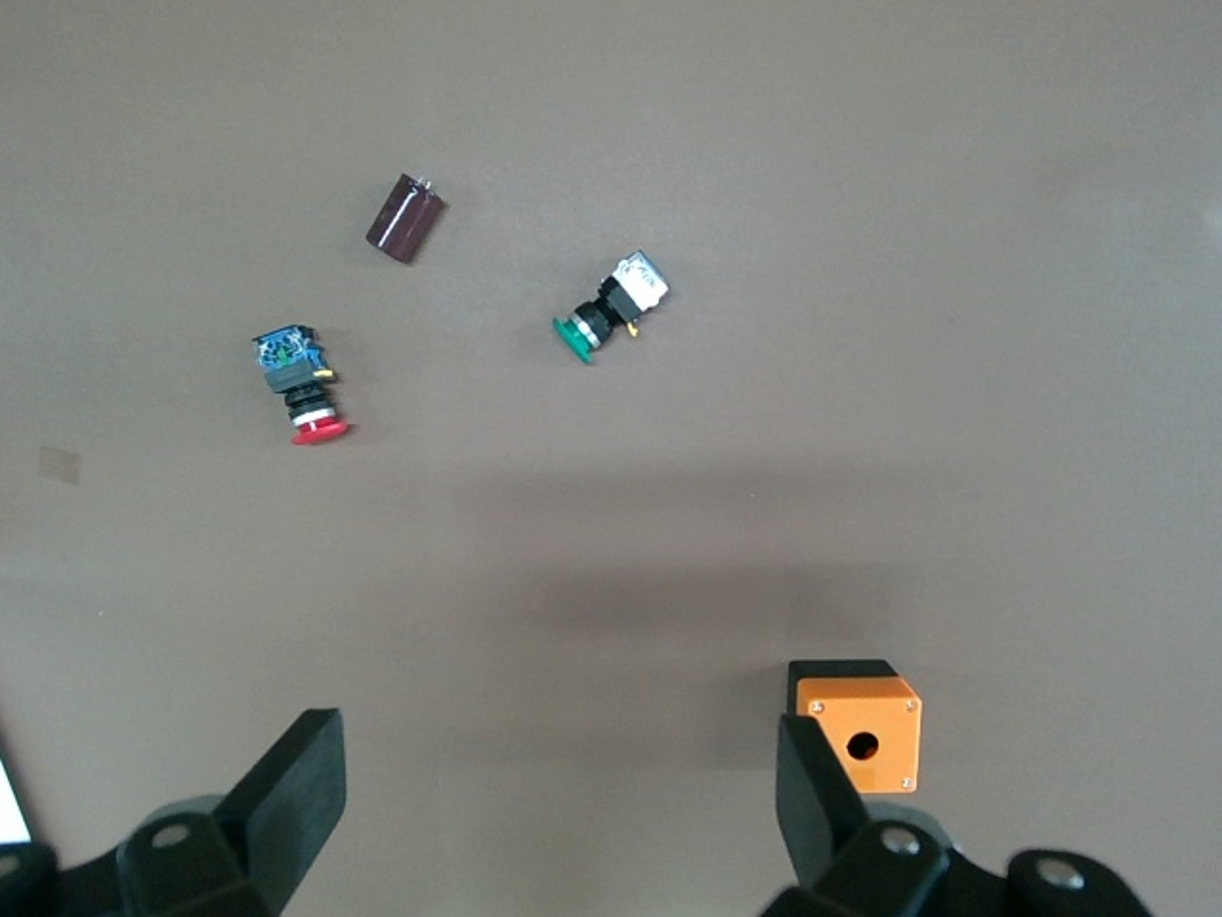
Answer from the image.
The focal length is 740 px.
[INFO] the dark purple block aperture needed (cm): 3.0
[INFO] the dark purple block max extent (cm): 5.2
[INFO] the dark purple block z-depth (cm): 49.0
[INFO] the orange box depth (cm): 50.0
